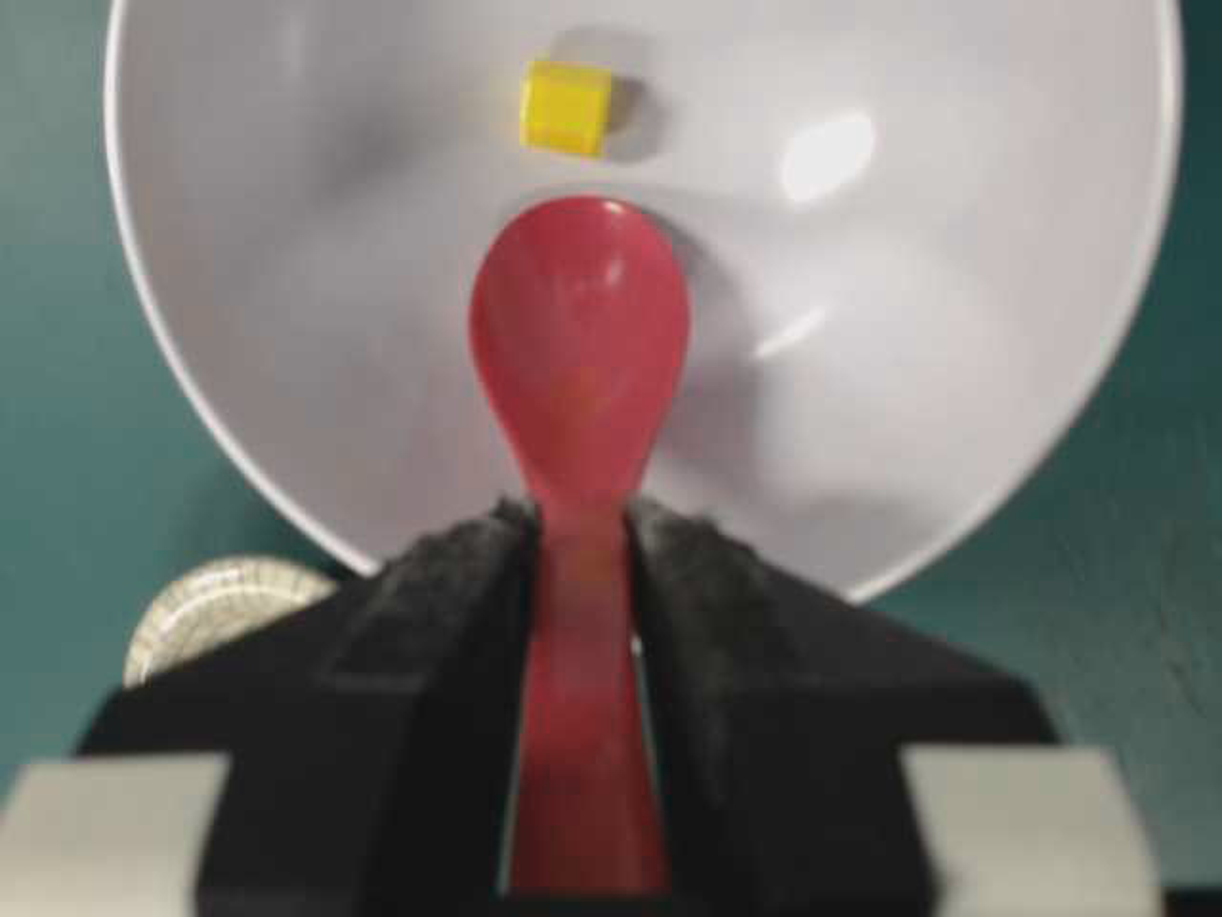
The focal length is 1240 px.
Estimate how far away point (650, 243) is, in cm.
21.2
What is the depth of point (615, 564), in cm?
16.0
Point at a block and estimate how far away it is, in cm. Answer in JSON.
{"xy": [566, 104], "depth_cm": 22.4}
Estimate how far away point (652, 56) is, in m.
0.228
